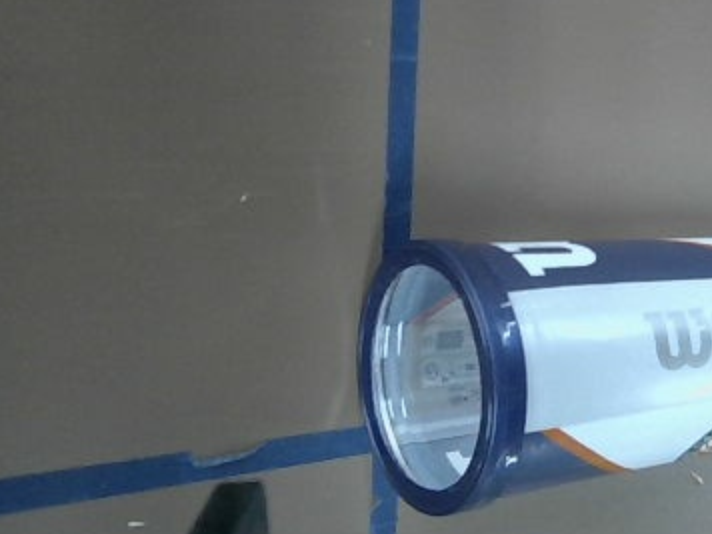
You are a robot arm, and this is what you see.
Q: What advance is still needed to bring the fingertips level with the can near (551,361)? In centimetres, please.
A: ~8.6cm
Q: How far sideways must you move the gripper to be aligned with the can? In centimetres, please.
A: Right by 0.5cm
